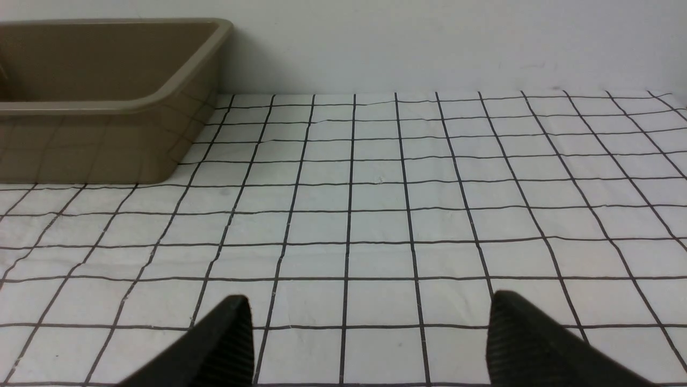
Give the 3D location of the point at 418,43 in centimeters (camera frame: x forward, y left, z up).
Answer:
(53.8, -7.1, 17.5)

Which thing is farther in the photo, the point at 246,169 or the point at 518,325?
the point at 246,169

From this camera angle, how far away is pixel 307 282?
0.33 m

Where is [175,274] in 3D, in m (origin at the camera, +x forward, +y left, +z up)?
(0.344, 0.126, -0.051)

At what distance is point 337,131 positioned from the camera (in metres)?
0.50

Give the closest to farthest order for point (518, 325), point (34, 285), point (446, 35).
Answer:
point (518, 325) < point (34, 285) < point (446, 35)

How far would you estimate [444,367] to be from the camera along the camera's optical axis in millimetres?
272

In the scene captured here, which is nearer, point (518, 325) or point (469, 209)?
point (518, 325)

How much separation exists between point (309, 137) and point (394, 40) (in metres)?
0.15

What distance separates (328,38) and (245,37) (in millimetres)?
95

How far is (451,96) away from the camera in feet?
1.82

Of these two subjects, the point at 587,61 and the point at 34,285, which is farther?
the point at 587,61

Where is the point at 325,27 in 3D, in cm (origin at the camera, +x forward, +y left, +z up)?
(53.5, 3.1, 19.1)

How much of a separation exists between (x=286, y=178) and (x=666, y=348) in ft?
1.01

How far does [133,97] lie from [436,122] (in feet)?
1.16

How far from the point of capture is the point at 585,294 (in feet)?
1.01

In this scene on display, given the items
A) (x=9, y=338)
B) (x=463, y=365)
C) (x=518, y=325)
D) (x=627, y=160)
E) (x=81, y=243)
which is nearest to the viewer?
(x=518, y=325)

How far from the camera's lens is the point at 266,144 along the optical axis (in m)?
0.49

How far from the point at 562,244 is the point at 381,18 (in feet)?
1.02

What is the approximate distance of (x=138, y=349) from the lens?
29.4 centimetres

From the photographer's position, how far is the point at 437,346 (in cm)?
28.4

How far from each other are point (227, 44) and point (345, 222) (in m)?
0.30

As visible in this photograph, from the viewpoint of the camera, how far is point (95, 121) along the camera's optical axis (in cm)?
39.8
